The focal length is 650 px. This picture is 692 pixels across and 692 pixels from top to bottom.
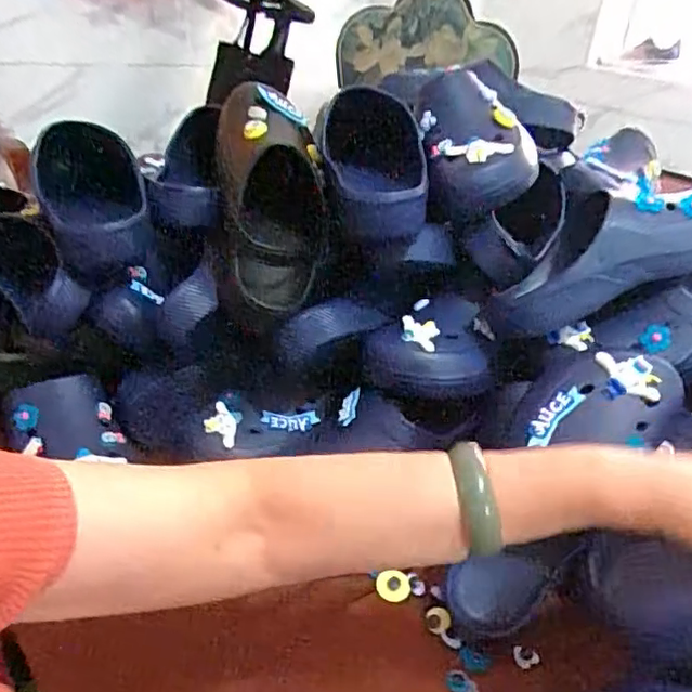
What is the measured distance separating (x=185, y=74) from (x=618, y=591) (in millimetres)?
2214

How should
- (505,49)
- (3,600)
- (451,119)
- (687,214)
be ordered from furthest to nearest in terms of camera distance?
(505,49)
(451,119)
(687,214)
(3,600)

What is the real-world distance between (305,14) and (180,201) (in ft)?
5.004

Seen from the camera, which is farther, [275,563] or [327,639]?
[327,639]

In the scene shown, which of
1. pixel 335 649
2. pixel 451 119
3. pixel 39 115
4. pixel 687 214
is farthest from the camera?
pixel 39 115

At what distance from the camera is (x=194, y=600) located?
352 millimetres

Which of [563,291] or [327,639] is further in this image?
[563,291]

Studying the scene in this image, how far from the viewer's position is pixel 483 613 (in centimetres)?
55.1

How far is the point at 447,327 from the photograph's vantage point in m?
0.664

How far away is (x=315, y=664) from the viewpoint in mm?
507

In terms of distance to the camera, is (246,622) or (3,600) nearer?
(3,600)

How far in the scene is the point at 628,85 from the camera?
2.528m

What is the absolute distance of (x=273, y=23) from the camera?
2039mm

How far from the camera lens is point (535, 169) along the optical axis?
0.644 m

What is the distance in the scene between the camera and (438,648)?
531mm

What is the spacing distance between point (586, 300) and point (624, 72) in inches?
88.81

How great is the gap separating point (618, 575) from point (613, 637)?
50 millimetres

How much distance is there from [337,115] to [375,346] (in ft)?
0.855

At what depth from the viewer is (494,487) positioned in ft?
1.217

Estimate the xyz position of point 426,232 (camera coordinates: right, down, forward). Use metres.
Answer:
(0.079, -0.111, 0.643)

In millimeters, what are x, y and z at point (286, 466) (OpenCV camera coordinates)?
(-34, 69, 369)

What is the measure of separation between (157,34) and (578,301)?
205.7cm

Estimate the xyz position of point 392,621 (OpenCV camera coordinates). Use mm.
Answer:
(41, 240, 552)
